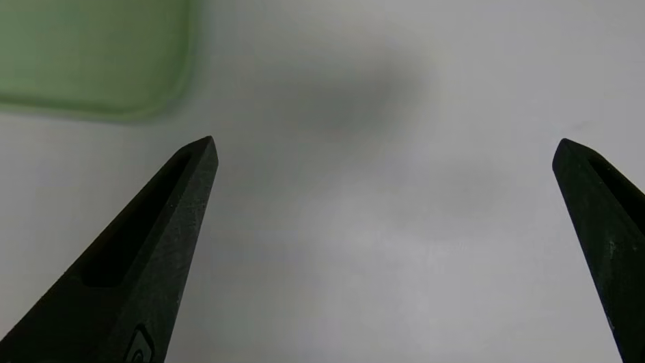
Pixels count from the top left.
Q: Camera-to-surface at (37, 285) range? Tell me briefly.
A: The surface at (37, 285) sits 233 mm from the camera.
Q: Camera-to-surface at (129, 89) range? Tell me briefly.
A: The surface at (129, 89) sits 218 mm from the camera.
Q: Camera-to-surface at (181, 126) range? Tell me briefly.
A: The surface at (181, 126) sits 222 mm from the camera.
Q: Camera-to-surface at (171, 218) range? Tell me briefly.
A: The surface at (171, 218) sits 93 mm from the camera.
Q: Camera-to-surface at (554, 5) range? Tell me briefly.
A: The surface at (554, 5) sits 214 mm from the camera.
